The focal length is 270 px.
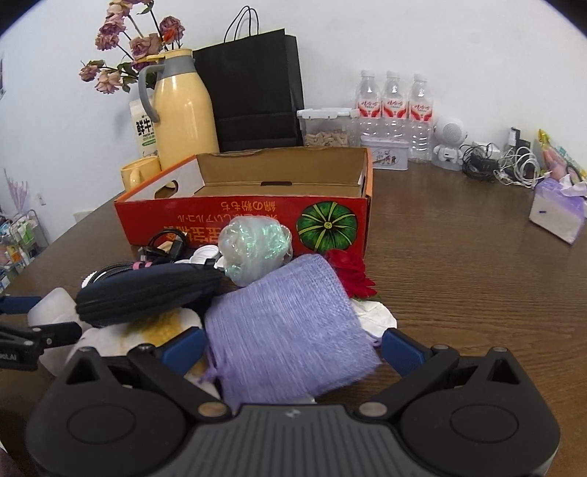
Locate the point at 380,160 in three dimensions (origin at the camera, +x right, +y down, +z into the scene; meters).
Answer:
(0.185, -0.223, 0.535)

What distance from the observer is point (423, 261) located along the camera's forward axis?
10.63 inches

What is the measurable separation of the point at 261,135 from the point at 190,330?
0.57 metres

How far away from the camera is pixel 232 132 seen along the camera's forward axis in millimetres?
599

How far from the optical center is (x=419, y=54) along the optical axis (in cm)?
46.6

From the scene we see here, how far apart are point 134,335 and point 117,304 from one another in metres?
0.03

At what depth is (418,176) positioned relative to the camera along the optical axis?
1.654 feet

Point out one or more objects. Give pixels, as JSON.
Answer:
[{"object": "pouch", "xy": [290, 330]}]

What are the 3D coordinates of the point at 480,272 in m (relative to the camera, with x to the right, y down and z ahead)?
(0.201, 0.009, 0.245)

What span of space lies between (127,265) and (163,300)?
0.18m

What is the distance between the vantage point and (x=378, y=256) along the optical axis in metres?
0.28

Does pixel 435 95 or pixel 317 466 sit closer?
pixel 317 466

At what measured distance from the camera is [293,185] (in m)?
0.48

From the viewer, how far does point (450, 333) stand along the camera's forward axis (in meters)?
0.19

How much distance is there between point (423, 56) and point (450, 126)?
7.71 inches

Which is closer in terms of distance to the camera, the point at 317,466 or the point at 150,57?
the point at 317,466

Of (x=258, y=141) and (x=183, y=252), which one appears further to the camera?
(x=258, y=141)

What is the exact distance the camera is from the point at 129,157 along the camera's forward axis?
0.82 meters
